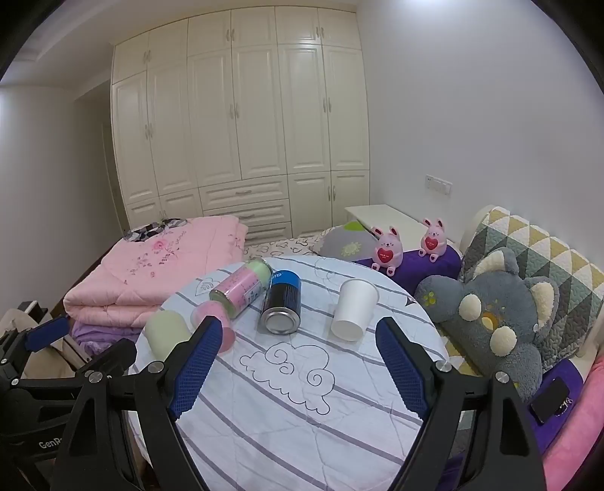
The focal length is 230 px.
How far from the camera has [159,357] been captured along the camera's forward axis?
0.890ft

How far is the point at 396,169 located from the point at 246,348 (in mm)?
1750

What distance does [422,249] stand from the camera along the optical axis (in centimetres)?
85.4

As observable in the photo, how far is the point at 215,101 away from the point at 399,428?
86.05 inches

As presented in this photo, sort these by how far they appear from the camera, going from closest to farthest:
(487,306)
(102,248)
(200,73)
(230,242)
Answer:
(487,306) < (230,242) < (200,73) < (102,248)

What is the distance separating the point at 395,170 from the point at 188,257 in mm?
1595

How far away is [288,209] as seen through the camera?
209.9cm

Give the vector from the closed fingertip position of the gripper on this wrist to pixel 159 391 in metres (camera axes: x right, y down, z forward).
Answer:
(-0.050, 0.010, -0.068)

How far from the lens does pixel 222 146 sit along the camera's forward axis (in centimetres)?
173.7

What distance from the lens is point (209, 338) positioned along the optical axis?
0.100 m

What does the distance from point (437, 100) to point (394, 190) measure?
0.855 m

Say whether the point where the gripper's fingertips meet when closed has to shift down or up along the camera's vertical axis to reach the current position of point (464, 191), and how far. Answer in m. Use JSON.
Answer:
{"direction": "up", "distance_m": 0.402}

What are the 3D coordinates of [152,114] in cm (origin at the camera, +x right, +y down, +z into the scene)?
(-127.4, -126.6, 144.9)

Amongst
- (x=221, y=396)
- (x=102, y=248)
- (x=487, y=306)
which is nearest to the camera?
(x=221, y=396)

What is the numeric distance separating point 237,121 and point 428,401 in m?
2.078

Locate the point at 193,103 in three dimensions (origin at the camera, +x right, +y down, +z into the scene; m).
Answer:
(-0.887, -1.320, 1.501)

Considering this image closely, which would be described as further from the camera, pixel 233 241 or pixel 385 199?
pixel 385 199

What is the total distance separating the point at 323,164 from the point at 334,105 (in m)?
0.579

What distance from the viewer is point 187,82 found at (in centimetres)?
139.2

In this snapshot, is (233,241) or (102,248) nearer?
(233,241)

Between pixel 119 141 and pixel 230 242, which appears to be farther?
pixel 119 141

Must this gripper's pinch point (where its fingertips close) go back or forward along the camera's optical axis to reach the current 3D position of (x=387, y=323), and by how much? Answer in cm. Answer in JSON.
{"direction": "back", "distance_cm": 2.7}

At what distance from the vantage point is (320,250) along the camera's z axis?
1455mm

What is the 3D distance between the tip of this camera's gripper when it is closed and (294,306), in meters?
0.246

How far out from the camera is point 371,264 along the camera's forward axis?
2.771 feet

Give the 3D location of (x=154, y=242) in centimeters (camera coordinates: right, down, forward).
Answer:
(-85.7, -9.9, 120.8)

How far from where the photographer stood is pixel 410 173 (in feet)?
4.757
